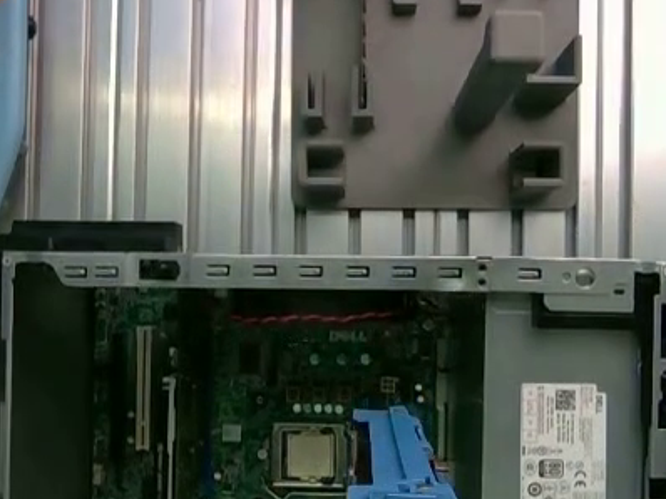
nearer the camera? the spot at pixel (604, 14) or the spot at pixel (35, 464)
the spot at pixel (35, 464)

nearer the camera? the spot at pixel (206, 7) or the spot at pixel (407, 488)
the spot at pixel (407, 488)

nearer the camera? the spot at pixel (141, 79) or the spot at pixel (514, 369)
the spot at pixel (514, 369)

Let me know the depth of the spot at pixel (278, 439).
457 mm

How far would I have to move to get from the spot at pixel (407, 488) to the spot at pixel (206, 7) in a straight line?
427 mm

